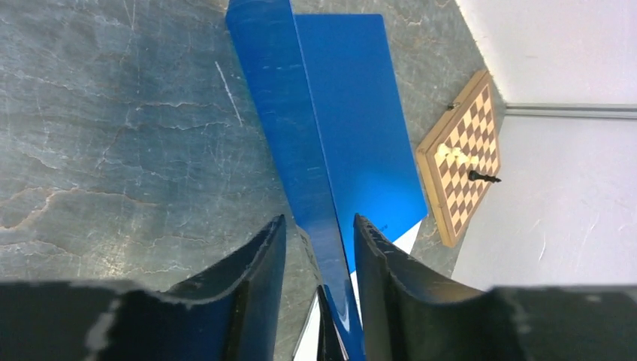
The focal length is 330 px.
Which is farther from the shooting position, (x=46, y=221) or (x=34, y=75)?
(x=46, y=221)

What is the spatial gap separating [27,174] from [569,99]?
1.01 metres

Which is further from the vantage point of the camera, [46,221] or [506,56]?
[506,56]

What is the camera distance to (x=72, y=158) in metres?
0.26

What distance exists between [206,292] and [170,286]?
1.013ft

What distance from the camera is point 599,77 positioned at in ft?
2.25

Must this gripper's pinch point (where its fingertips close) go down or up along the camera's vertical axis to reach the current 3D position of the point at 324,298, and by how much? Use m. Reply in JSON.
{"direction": "down", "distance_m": 0.096}

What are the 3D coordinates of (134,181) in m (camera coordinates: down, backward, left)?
(0.000, -0.290, 0.170)

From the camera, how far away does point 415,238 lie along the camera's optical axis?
662mm

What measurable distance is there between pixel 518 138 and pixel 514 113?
0.243 feet

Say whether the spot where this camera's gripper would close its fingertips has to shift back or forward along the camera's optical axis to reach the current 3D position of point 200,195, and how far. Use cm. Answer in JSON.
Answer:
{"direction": "forward", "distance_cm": 18.7}

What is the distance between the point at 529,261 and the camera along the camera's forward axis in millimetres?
768

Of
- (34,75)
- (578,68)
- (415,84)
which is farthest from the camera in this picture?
(578,68)

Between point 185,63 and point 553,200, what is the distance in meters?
0.85

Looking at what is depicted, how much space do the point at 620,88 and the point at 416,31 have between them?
51.4 centimetres

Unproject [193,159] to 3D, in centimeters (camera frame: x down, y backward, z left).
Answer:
(-2.3, -32.4, 13.0)

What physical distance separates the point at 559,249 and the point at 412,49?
1.905ft

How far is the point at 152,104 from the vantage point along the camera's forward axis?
289mm

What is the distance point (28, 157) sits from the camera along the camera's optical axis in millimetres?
239

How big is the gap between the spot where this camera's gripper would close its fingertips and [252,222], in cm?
25.2

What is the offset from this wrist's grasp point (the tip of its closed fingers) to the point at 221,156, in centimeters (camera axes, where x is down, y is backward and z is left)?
(-4.5, -19.4, 10.6)

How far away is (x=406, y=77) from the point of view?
0.54 m

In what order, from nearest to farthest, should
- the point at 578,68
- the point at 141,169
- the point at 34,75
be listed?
the point at 34,75
the point at 141,169
the point at 578,68

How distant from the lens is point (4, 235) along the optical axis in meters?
0.24

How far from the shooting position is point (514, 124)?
904 mm

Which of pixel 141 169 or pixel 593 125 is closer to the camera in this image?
pixel 141 169

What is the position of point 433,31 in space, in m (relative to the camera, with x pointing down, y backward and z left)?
(-0.266, -0.571, -0.194)
